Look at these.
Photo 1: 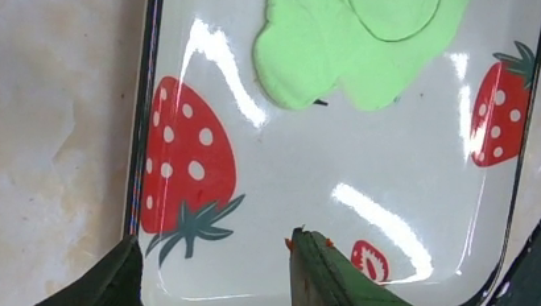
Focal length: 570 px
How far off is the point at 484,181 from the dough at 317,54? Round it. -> 16 cm
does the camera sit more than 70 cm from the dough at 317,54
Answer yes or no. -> No
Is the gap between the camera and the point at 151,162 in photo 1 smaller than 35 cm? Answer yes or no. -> Yes
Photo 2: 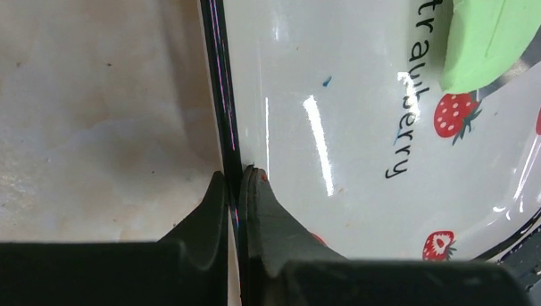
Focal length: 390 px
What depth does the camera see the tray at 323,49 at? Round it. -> 15 cm
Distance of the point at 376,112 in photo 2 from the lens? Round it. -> 18 cm
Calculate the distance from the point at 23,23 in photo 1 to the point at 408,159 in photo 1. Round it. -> 23 cm
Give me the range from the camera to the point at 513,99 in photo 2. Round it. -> 24 cm
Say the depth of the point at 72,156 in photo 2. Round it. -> 12 cm
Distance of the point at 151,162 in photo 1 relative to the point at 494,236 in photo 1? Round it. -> 26 cm
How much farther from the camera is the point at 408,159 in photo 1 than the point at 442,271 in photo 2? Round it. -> 31 cm
